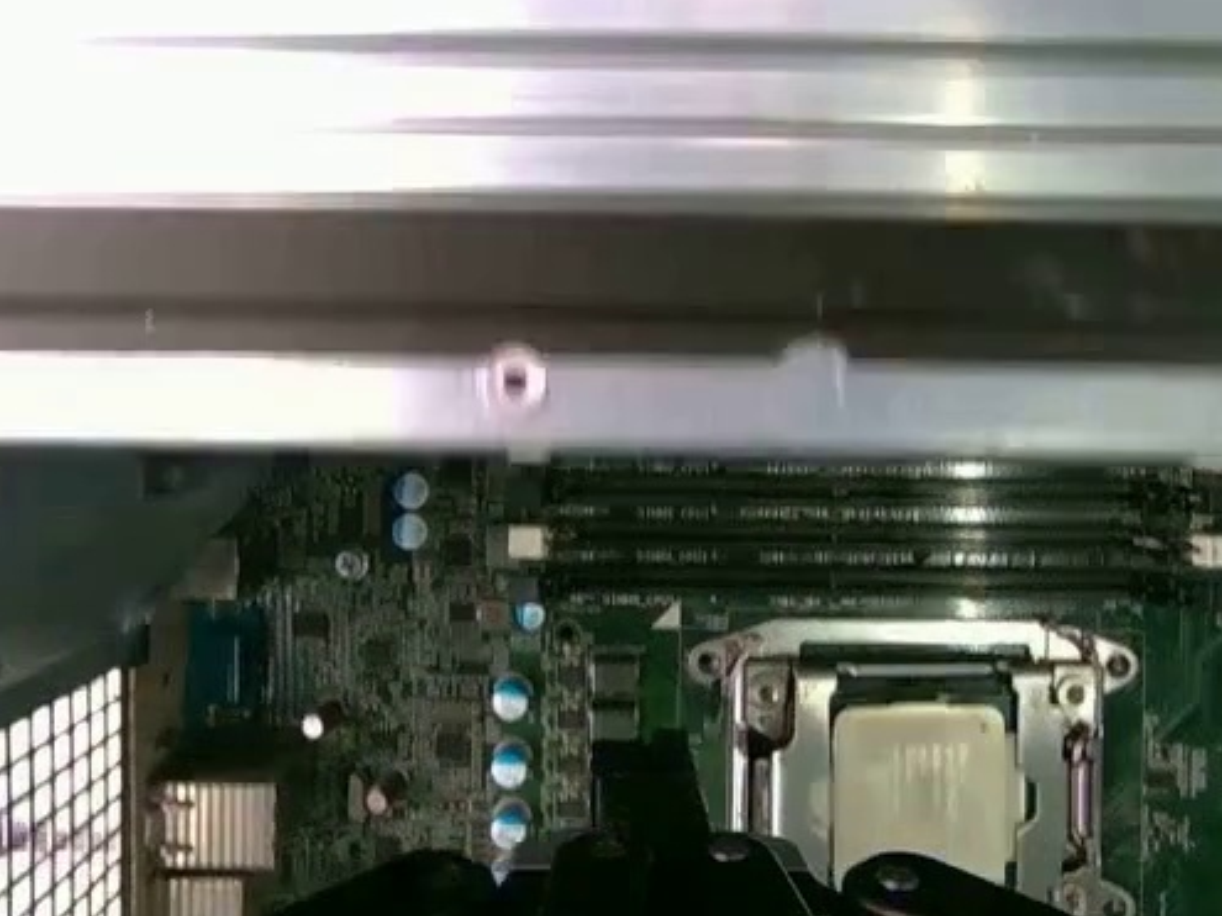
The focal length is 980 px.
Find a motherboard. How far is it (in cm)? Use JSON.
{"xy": [1080, 685], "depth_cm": 21.7}
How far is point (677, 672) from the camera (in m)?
0.223
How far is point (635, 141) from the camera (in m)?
0.251
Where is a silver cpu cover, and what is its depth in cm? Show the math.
Location: (939, 739)
Edge pixels: (728, 768), (1096, 772)
Size in the image = √((1096 - 728)² + (772 - 768)²) = 368 px
Actual size ≈ 8.3 cm
Depth = focal length · actual size / size in the image = 980 · 8.3 / 368 = 22.1 cm
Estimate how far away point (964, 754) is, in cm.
21.5
